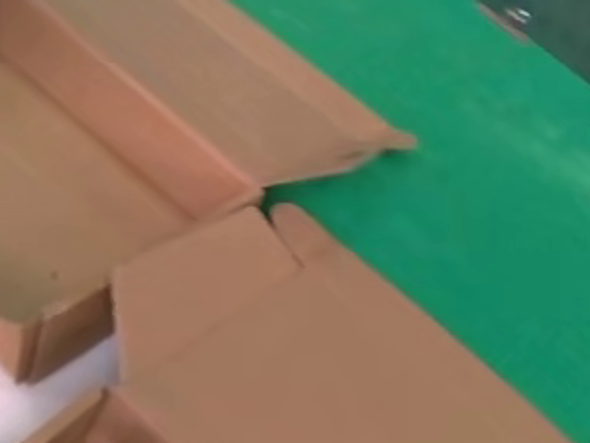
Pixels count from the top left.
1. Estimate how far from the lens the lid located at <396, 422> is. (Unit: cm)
Around 40.0 cm
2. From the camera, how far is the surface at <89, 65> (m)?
Around 0.505 m
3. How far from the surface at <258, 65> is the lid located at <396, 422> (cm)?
Around 34.1 cm
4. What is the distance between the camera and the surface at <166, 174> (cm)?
Around 49.7 cm
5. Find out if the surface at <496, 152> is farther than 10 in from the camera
Yes
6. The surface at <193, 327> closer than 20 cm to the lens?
No
